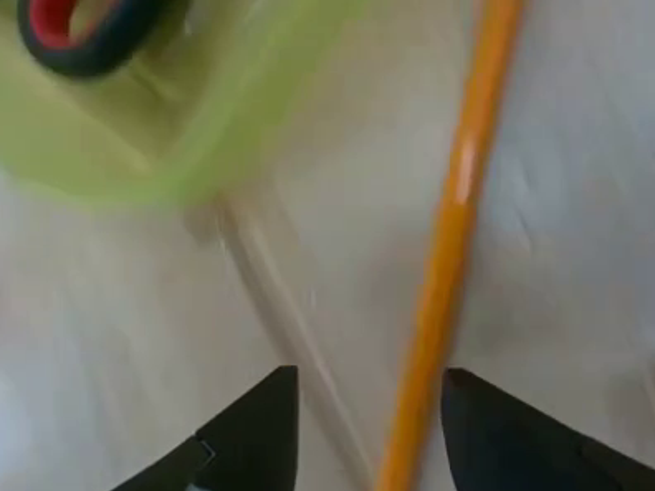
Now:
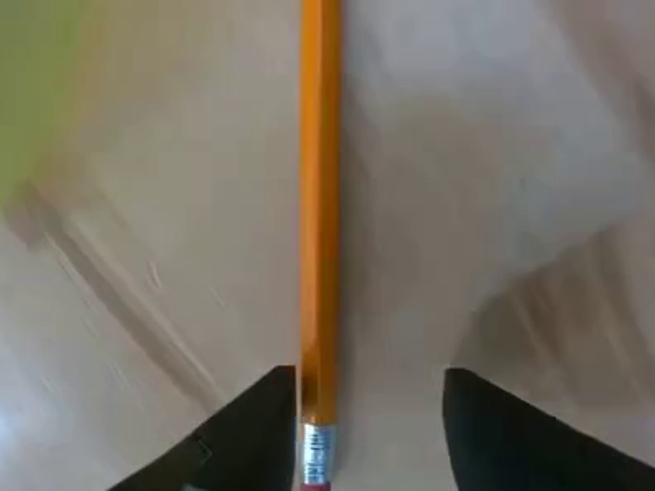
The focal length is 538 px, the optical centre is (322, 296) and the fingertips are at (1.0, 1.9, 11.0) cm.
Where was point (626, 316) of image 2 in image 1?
out of view
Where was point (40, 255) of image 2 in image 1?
[209, 253]
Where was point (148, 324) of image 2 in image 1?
[294, 345]
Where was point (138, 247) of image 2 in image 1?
[304, 266]
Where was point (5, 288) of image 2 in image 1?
[167, 277]
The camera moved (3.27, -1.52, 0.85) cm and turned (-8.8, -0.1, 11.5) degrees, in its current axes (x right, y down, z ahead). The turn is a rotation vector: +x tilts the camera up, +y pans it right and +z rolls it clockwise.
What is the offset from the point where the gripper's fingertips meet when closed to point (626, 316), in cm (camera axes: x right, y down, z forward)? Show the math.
In image 1: out of view, so can't triangulate
Estimated depth ≈ 10.5 cm
Right of the camera = (x - centre x) · depth / focal length = (626 - 322) · 10.5 / 538 = 5.9 cm
Down from the camera = (y - centre y) · depth / focal length = (316 - 296) · 10.5 / 538 = 0.4 cm
Offset = (right, down, depth) - fingertips = (5.9, 0.4, 10.5) - (1.0, 1.9, 11.0) = (4.9, -1.5, -0.5) cm
If I closed now, would that point be between the fingertips? maybe
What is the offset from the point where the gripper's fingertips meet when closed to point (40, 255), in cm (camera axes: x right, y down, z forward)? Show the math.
In image 1: (209, 253)
Lens distortion: small
Without the rotation = (209, 253) rotated by (8.8, 0.1, -11.5) degrees = (193, 193)
Disparity in x = 193 - 40 = 153 px
Pixels from centre = 193 - 322 = -129 px
Depth = (focal length · move right - pixels from centre · move ahead) / disparity = (538 · 3.27 - (-129) · 0.85) / 153 = (1759.26 - (-109.65)) / 153 = 1868.91 / 153 = 12.2 cm
Right of the camera = (x - centre x) · depth / focal length = (40 - 322) · 12.2 / 538 = -6.4 cm
Down from the camera = (y - centre y) · depth / focal length = (255 - 296) · 12.2 / 538 = -0.9 cm
Offset = (right, down, depth) - fingertips = (-6.4, -0.9, 12.2) - (1.0, 1.9, 11.0) = (-7.4, -2.8, 1.2) cm
If I closed now, would that point be between the fingertips? no
